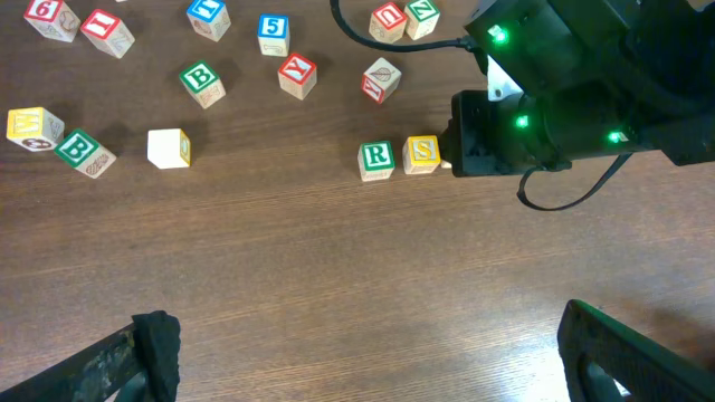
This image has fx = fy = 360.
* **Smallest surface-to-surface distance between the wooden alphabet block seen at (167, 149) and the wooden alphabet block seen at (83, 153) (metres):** 0.041
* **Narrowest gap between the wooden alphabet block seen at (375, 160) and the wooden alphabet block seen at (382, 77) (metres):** 0.058
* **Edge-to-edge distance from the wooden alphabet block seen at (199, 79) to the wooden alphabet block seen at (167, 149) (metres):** 0.040
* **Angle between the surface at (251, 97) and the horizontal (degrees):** 0
